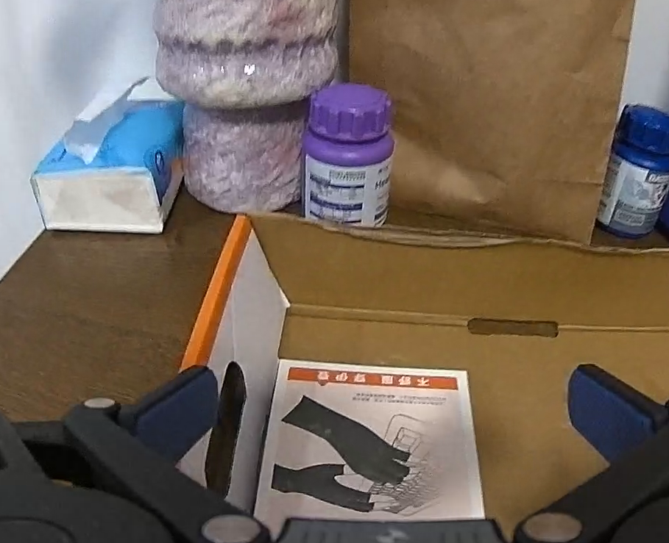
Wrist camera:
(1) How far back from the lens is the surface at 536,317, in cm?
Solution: 32.6 centimeters from the camera.
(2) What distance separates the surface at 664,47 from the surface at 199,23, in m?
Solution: About 0.365 meters.
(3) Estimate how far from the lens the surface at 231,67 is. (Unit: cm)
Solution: Its depth is about 32.8 centimeters.
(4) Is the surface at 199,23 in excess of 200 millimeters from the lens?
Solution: Yes
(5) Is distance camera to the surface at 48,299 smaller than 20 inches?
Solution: Yes
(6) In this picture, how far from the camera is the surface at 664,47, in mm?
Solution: 368 millimeters.
